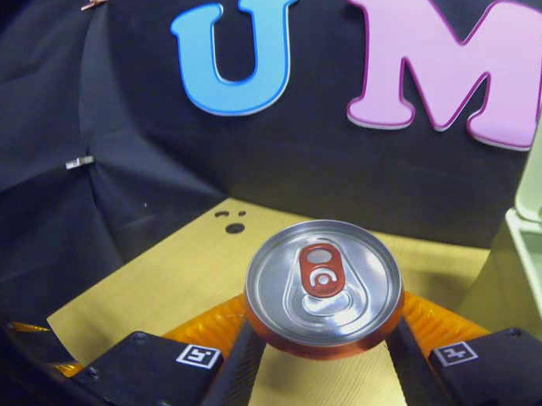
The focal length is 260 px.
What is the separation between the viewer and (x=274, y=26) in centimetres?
32.7

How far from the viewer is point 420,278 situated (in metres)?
0.43

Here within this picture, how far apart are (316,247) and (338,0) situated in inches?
16.23

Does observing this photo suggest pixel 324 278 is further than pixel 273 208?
No

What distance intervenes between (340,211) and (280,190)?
6.23 inches

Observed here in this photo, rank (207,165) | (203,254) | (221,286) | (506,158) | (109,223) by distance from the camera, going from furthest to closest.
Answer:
(109,223)
(207,165)
(203,254)
(221,286)
(506,158)

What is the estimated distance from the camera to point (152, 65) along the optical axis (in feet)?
1.48

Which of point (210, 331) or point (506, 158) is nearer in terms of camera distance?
point (210, 331)

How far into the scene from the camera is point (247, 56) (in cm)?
39.0

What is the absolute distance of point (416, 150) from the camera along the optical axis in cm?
36.6

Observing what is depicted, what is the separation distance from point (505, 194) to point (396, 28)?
390mm

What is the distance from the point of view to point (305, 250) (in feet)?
0.30

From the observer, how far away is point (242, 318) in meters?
0.11

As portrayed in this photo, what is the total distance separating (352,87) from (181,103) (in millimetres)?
383

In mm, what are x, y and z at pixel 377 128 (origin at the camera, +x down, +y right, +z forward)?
(-142, 175, 377)

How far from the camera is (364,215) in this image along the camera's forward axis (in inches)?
21.34

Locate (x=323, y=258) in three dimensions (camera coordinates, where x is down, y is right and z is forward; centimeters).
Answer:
(2.3, 1.9, 8.9)

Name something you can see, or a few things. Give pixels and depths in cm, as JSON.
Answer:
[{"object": "upright pop can", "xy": [323, 287], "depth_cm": 8.1}]
